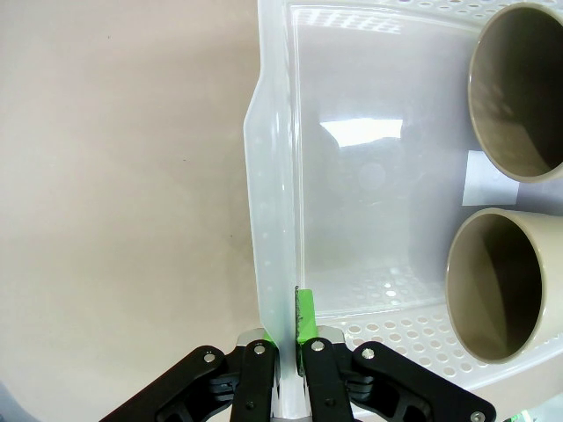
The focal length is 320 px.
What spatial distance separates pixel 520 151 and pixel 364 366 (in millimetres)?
150

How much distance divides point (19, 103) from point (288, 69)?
0.186m

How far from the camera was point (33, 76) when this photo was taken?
152mm

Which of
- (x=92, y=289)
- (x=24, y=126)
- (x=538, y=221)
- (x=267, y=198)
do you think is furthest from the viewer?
(x=92, y=289)

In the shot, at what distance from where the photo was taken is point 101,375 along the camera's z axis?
247 millimetres

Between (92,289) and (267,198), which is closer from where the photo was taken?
(267,198)

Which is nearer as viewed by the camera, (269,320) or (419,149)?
(269,320)

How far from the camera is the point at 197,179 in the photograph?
17.9cm

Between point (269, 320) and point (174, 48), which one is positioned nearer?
point (269, 320)

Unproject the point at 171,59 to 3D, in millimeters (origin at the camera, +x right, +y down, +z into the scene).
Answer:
(-60, -86, 154)

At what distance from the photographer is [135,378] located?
24.4cm

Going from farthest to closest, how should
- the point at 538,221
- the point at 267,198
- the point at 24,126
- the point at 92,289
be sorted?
the point at 92,289
the point at 24,126
the point at 538,221
the point at 267,198

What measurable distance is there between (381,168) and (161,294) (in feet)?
0.547

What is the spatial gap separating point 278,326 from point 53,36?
0.215m

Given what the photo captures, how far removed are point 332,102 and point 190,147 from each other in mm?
82

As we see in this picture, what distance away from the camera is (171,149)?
17.3 centimetres

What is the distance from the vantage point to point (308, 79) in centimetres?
15.9

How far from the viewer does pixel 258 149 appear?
95 mm

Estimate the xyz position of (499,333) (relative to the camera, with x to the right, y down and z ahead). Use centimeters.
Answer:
(13.4, 7.2, 15.4)

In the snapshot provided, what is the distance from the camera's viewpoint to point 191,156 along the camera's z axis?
0.572 ft

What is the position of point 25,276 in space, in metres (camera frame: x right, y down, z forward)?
(-0.221, 0.053, 0.209)

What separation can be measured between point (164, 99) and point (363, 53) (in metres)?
0.112

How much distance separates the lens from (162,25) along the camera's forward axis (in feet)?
0.480
